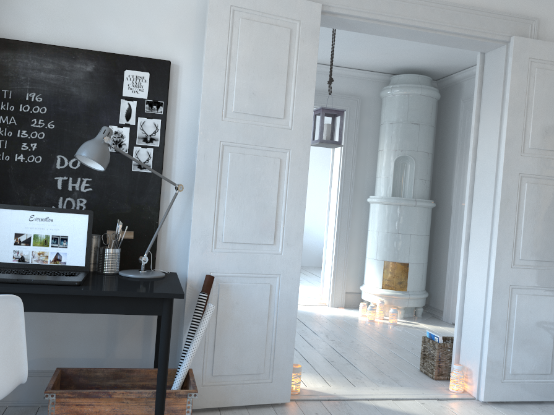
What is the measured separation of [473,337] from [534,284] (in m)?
0.52

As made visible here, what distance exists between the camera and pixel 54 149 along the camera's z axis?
9.46ft

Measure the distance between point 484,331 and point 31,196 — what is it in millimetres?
2856

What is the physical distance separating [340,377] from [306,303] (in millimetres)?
2693

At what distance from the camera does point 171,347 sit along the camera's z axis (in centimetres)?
311

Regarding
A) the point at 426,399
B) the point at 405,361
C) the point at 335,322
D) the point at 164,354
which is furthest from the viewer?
the point at 335,322

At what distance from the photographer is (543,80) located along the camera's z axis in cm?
352

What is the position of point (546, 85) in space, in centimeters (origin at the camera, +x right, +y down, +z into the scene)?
(173, -79, 353)

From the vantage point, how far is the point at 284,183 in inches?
124

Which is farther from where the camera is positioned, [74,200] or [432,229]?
[432,229]

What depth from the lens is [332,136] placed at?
4.72 meters

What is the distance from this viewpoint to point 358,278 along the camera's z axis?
6599mm

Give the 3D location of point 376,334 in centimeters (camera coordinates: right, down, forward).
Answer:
(95, 121, 524)

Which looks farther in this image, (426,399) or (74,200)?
(426,399)

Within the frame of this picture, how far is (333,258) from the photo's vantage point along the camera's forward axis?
6497 millimetres

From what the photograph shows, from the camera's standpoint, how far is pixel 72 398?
2416mm

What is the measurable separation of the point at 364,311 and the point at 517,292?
2634mm

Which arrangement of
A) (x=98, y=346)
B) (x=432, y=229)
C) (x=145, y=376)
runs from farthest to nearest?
1. (x=432, y=229)
2. (x=98, y=346)
3. (x=145, y=376)

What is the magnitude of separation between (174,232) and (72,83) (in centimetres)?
96

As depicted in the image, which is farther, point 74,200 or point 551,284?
point 551,284

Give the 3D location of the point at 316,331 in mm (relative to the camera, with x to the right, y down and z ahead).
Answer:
(373, 1166, 5162)

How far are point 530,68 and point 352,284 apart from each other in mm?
3644

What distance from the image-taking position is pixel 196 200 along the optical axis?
2.94m
